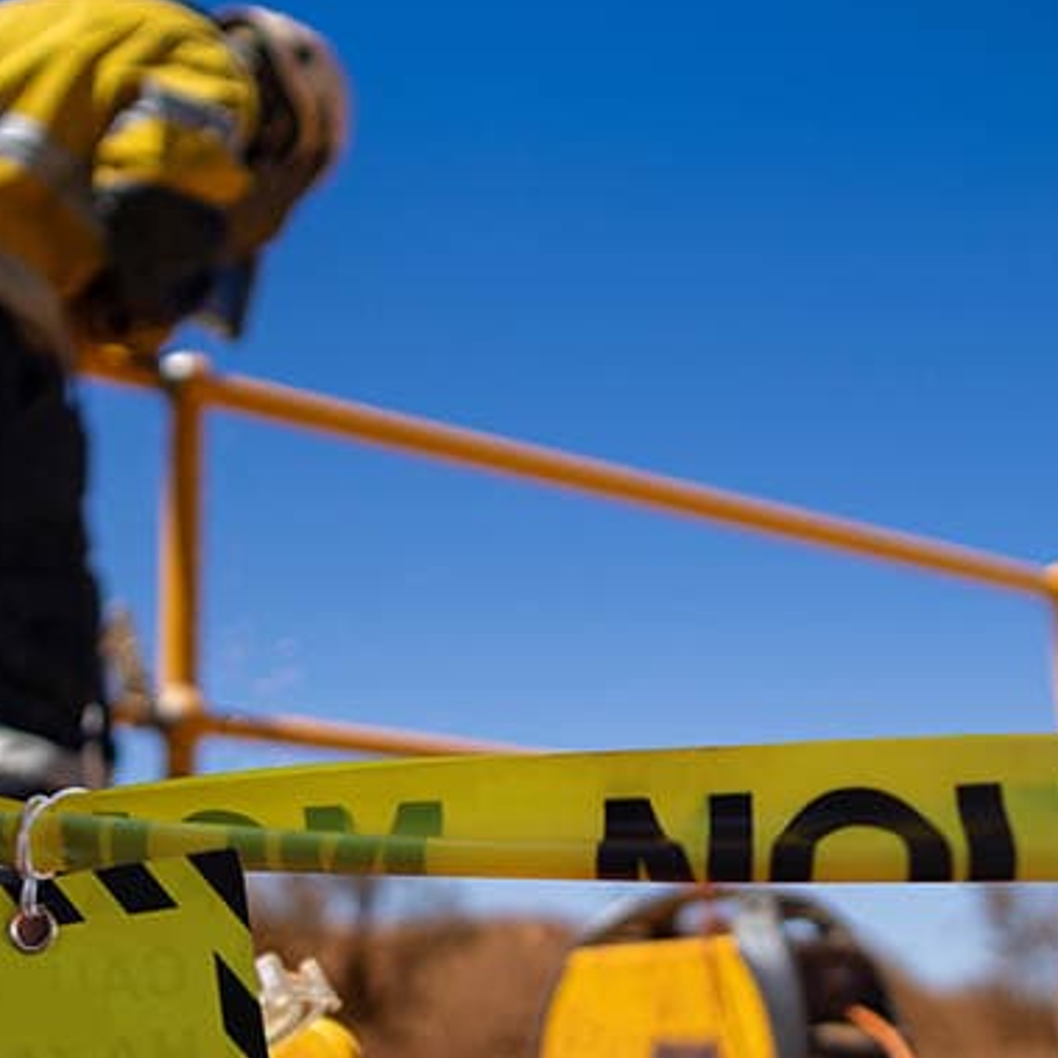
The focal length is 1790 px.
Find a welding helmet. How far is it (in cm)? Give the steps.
Pixel: (277, 146)
Endpoints: (235, 336), (302, 23)
Size in pixels = sqrt((302 - 235)^2 + (336 - 23)^2) = 320 px
Physical size ≈ 32.6 cm
Depth = focal length * physical size / size in pixels = 1790 * 32.6 / 320 = 182.4 cm
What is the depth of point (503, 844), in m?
0.734
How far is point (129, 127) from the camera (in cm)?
160.3
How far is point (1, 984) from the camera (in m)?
0.732
